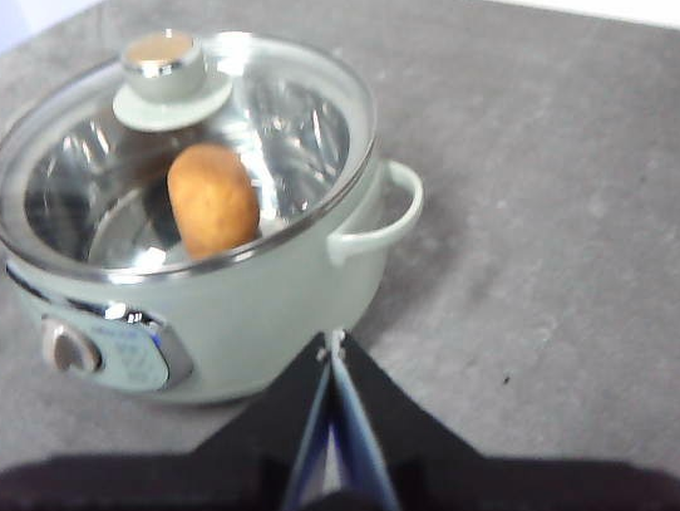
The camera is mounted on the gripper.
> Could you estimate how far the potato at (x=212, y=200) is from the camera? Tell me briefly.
35.5 cm or so.
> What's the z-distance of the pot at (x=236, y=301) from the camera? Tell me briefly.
29.3 cm.
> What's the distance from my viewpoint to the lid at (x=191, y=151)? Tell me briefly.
Looks like 37.7 cm.
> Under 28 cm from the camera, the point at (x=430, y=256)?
No
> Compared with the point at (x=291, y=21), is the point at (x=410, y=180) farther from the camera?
No
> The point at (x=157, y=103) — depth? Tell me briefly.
Approximately 31.1 cm.
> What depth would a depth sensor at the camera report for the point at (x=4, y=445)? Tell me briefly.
Maybe 36.9 cm.
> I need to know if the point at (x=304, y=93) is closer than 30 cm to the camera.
No
